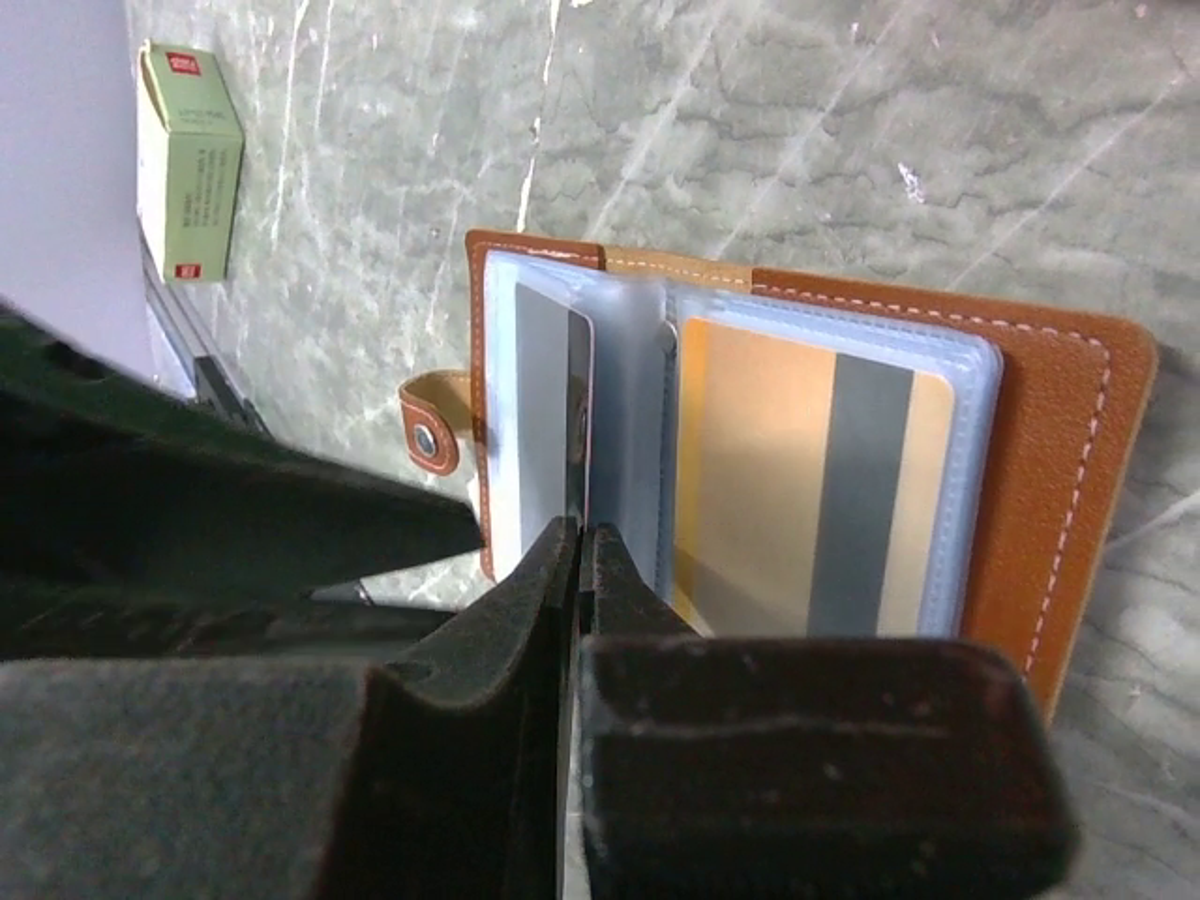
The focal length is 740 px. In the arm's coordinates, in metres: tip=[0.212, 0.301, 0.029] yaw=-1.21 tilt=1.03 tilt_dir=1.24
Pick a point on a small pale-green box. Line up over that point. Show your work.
Small pale-green box: at (190, 132)
Spot straight below the gripper: (598, 528)
Error right in the picture ~ -0.292 m
Error up in the picture ~ 0.095 m
Picture right, in the arm's axes = (cos(yaw), sin(yaw)) = (cos(-1.21), sin(-1.21)) = (0.353, -0.936)
Picture up, in the arm's axes = (-sin(yaw), cos(yaw)) = (0.936, 0.353)
Move = error right * picture right + error up * picture up = -0.292 * (0.353, -0.936) + 0.095 * (0.936, 0.353) = (-0.014, 0.307) m
New position = tip + move = (0.212, 0.301) + (-0.014, 0.307) = (0.198, 0.608) m
Length of the move = sqrt((-0.014)**2 + 0.307**2) = 0.307 m
Lined up before the move (within 0.02 m)? 0.307 >= 0.02, so no
